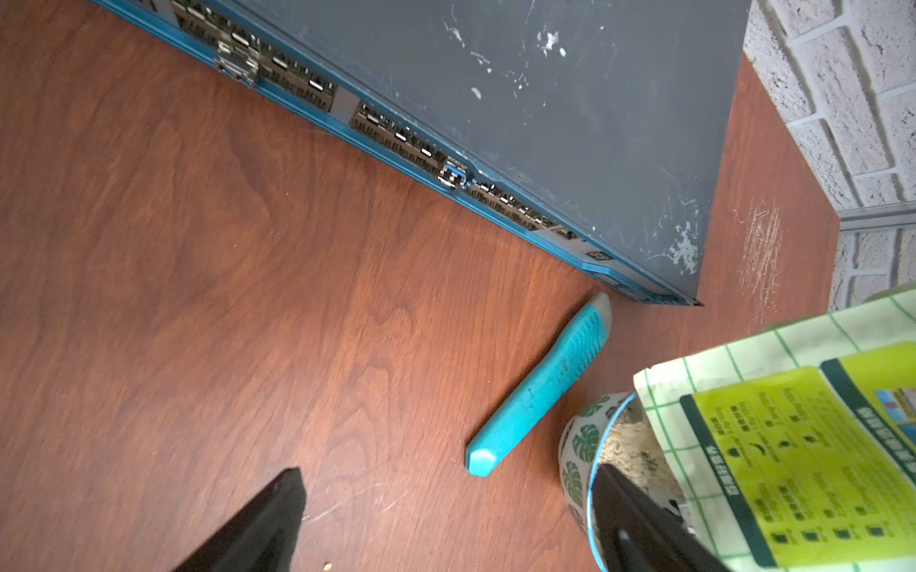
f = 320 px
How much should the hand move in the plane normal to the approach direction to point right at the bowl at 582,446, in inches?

You'd move 3.3 in right and 3.3 in down.

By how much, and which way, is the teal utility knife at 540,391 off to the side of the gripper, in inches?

That's 2.4 in right.

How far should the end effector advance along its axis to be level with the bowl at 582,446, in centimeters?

7.9 cm more.

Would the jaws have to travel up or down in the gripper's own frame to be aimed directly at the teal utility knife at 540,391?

It's down.

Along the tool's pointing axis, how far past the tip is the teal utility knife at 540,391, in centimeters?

About 10.4 cm, forward only.

